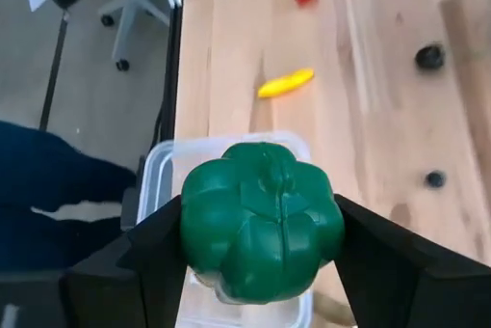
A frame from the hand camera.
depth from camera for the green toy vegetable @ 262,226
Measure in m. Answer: About 0.076 m.
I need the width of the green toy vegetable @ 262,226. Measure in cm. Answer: About 4.4 cm.
